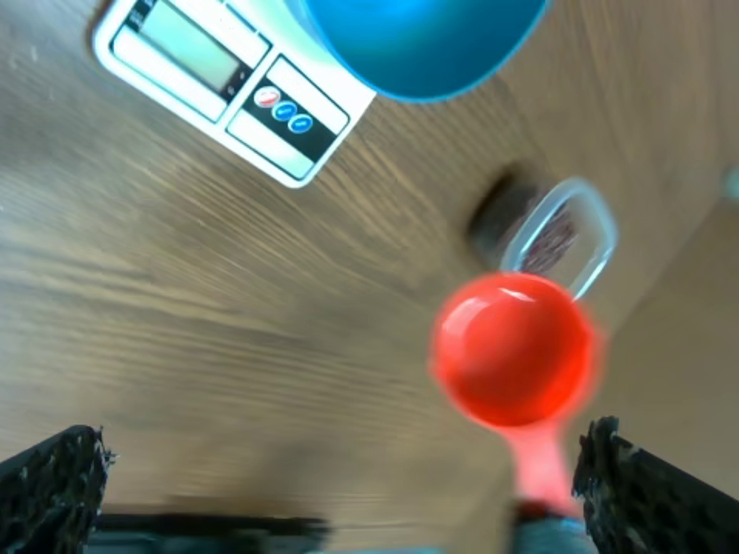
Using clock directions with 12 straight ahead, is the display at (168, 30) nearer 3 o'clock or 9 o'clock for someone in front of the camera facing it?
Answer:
3 o'clock
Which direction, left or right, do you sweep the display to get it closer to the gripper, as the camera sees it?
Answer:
right
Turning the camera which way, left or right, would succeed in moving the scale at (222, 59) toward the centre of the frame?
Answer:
left
